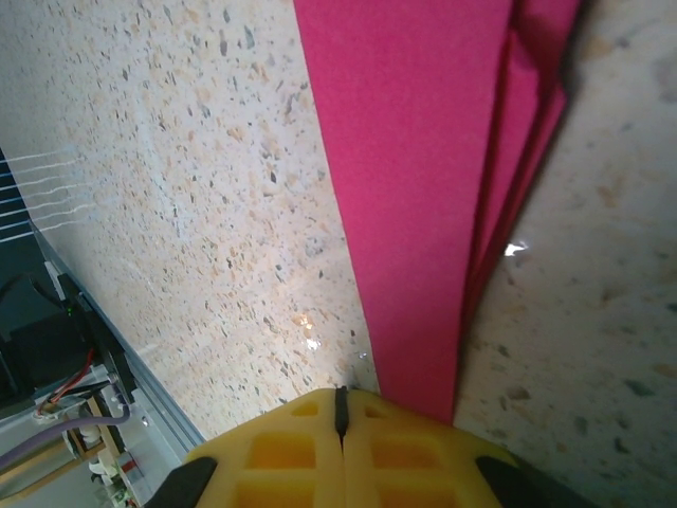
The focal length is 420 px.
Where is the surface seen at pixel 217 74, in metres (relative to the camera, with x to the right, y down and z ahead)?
(-0.026, -0.039, 0.087)

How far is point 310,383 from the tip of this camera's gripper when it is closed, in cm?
1.7

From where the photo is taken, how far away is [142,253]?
0.188 m

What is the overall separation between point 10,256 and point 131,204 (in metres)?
0.619

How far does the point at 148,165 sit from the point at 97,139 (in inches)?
2.23

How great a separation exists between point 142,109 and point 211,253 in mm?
49

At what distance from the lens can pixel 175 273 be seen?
0.161 m

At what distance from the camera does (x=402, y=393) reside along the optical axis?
7.8 centimetres

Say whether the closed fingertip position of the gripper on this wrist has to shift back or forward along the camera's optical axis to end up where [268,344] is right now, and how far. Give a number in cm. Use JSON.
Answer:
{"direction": "forward", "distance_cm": 2.5}

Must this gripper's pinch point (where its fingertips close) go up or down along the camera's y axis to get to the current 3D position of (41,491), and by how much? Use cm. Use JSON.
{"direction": "down", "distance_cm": 129.7}

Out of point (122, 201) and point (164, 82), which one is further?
point (122, 201)

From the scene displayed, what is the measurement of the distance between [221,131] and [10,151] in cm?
52.9

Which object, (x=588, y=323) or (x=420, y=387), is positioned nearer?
(x=588, y=323)

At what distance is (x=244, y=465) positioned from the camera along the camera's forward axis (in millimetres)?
62

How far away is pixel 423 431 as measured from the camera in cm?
7.0

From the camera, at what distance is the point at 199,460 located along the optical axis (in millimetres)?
62

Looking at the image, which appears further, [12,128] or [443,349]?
[12,128]

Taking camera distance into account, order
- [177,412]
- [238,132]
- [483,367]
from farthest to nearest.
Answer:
[177,412] > [238,132] > [483,367]

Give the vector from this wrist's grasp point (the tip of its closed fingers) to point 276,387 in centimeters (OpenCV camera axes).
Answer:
(-2.1, 0.5, 3.3)

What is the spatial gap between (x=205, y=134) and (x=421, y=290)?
68mm

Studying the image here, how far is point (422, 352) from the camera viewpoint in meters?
0.069

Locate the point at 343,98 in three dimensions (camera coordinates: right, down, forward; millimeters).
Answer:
(0, -24, 61)

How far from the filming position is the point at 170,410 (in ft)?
0.932

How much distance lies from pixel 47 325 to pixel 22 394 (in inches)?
2.53

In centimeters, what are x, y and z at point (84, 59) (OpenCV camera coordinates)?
(-9.4, -7.3, 15.0)

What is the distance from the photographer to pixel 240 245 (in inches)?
4.26

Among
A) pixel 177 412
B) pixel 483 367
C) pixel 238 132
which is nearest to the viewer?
pixel 483 367
